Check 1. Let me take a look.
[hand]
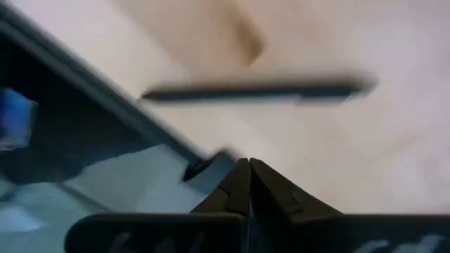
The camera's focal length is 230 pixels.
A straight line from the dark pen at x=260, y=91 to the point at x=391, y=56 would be 7.2 cm long.
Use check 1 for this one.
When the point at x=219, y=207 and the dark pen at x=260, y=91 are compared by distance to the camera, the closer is the point at x=219, y=207.
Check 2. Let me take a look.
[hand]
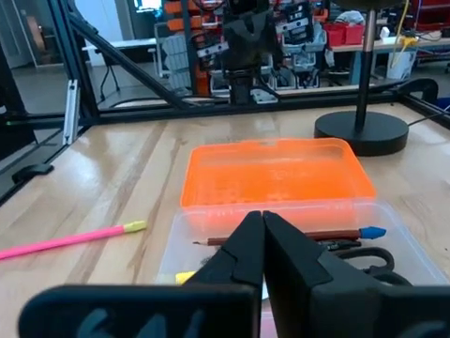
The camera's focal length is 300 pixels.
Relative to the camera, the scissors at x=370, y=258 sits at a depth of 27.9 cm.
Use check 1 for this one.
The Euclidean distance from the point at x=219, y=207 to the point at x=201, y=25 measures 9.8 cm.
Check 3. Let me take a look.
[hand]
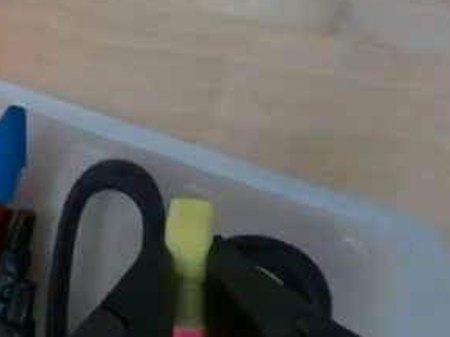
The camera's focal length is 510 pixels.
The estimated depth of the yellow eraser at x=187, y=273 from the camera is 9.8 cm.
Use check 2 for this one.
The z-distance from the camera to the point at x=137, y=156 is 53.9 cm.
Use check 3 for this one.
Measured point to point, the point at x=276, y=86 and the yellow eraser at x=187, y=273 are 5.4 cm apart.
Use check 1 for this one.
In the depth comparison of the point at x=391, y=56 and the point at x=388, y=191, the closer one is the point at x=391, y=56.
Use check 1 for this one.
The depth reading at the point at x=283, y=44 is 12.3 cm.
